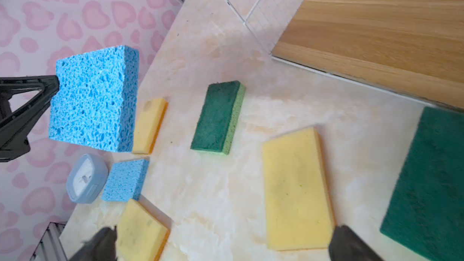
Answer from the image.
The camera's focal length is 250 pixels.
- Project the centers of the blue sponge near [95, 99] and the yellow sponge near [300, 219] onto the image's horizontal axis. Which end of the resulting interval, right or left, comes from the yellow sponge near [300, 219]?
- right
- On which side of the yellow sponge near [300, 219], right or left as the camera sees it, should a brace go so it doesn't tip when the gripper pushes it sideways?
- right
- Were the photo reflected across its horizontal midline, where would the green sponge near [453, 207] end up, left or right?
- right
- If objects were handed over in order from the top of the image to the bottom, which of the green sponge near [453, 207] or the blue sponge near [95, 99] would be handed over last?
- the green sponge
